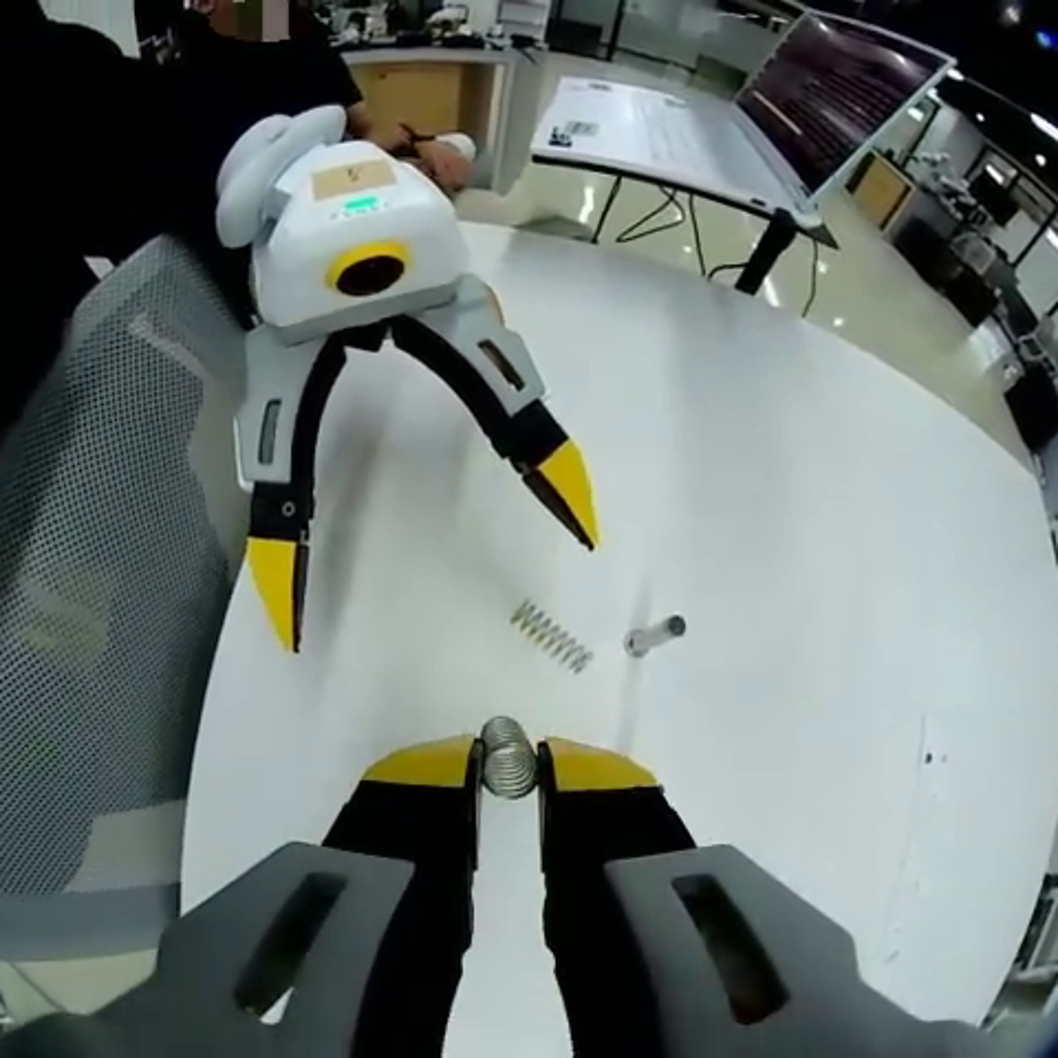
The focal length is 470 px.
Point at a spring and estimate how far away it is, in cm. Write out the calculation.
Position in the image: (534, 622)
Endpoints: (519, 609), (585, 667)
Size in pixels = sqrt((585 - 519)**2 + (667 - 609)**2) = 88 px
Real size ~ 5.4 cm
Distance from the camera = focal length * real size / size in pixels = 470 * 5.4 / 88 = 28.8 cm
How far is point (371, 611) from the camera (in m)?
0.271
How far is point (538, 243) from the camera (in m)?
0.422
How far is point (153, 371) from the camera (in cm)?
20.7
